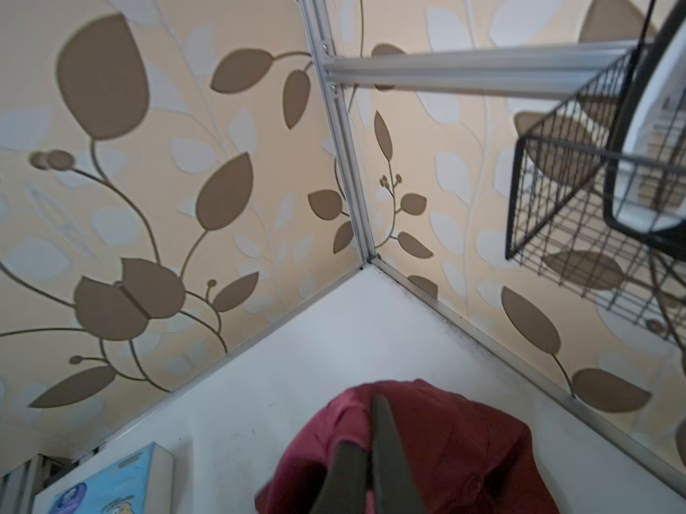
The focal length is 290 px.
1. Who's closer to the camera, the spot at (256, 103) or the spot at (647, 401)?
spot at (647, 401)
2. Which is closer: the spot at (559, 32), the spot at (44, 319)?
spot at (559, 32)
3. Which of the two, the spot at (542, 418) or the spot at (257, 390), is further from the camera?
spot at (257, 390)
4. how far the spot at (647, 401) from the spot at (200, 336)
(Unit: mm) No need to be exact.
757
5. What is the distance between the camera and the spot at (200, 336)? (Unit: mm) No need to be exact.
666
6. Estimate the distance that separates the spot at (257, 390) and the spot at (542, 418). (Unit: mm) No need to be exact.
463
